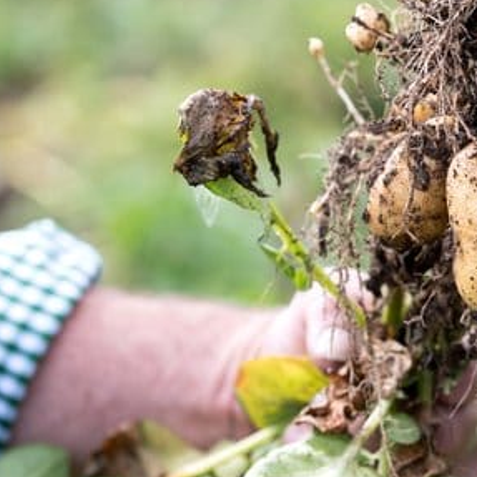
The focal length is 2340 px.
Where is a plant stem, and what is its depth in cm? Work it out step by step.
Location: (313, 265)
Edges: (266, 203), (366, 328)
Size in the image = √((366 - 266)² + (328 - 203)²) = 160 px
Actual size ≈ 7.3 cm
Depth = focal length · actual size / size in the image = 2340 · 7.3 / 160 = 106.8 cm
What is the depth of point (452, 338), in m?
1.089
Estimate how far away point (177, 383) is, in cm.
140.4
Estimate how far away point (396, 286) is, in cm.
108.9
